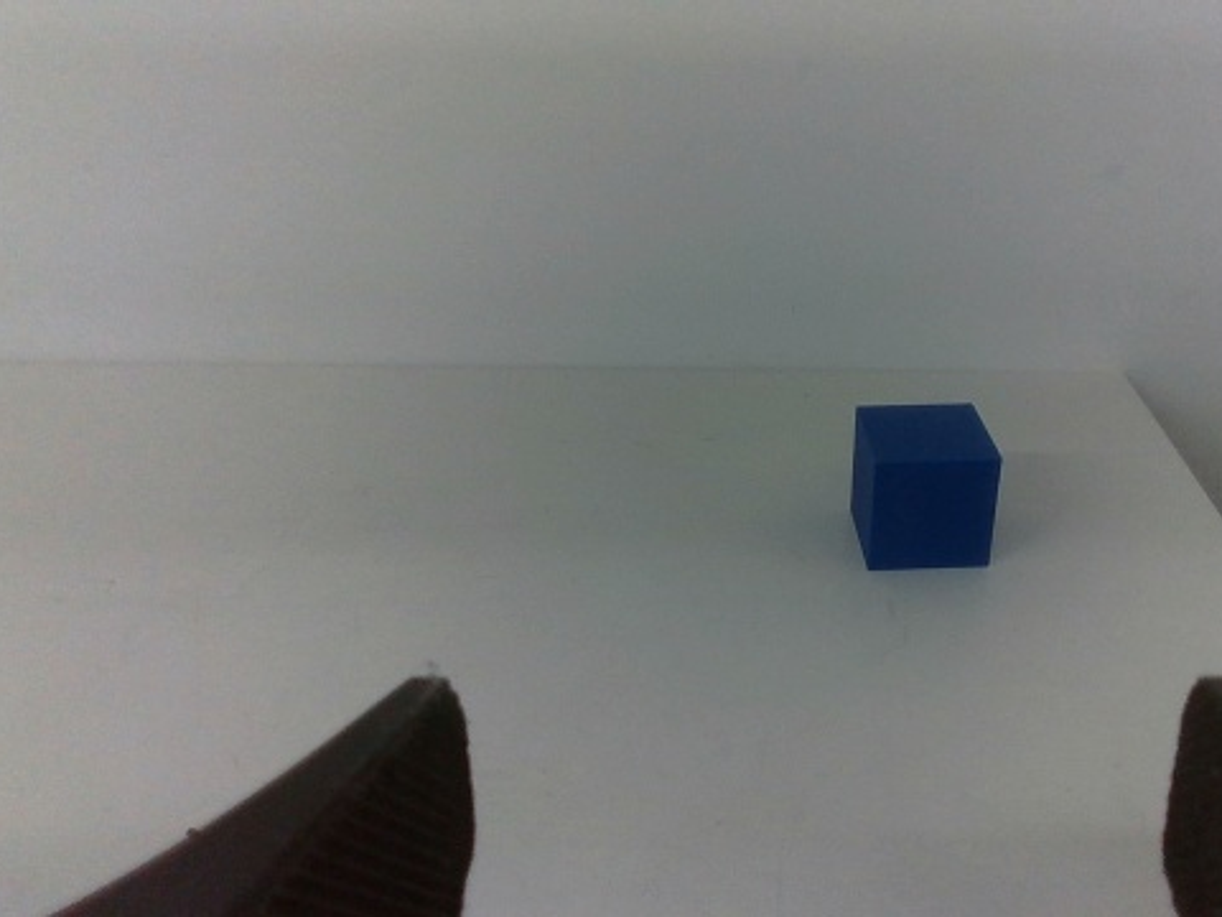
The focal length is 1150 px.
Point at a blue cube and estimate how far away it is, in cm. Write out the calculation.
Pixel: (927, 459)
Endpoints: (923, 407), (927, 567)
Size in the image = sqrt((927 - 923)^2 + (567 - 407)^2) = 160 px
Physical size: about 6.7 cm
Depth = focal length * physical size / size in the image = 1150 * 6.7 / 160 = 48.2 cm
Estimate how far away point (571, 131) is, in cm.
59.5
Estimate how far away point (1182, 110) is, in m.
0.595
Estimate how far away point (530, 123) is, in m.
0.592
